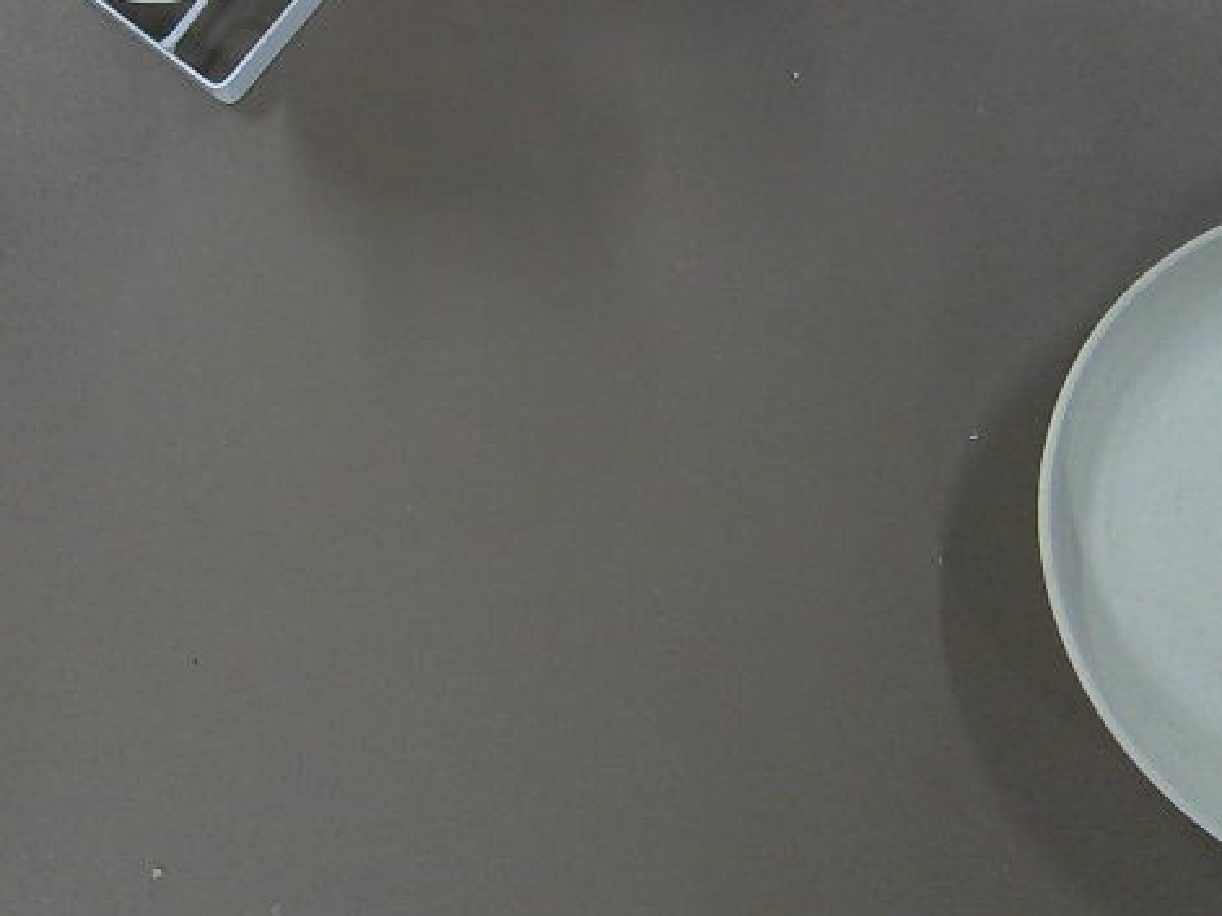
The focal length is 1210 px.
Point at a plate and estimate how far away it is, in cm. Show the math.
Location: (1215, 554)
Opposite edges: (1190, 242), (1190, 818)
Span in pixels = 818 - 242 = 576 px
Real span ≈ 16.1 cm
Depth = focal length * real span / span in pixels = 1210 * 16.1 / 576 = 33.8 cm
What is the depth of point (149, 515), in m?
0.379
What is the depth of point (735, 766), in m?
0.356
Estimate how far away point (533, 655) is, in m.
0.365
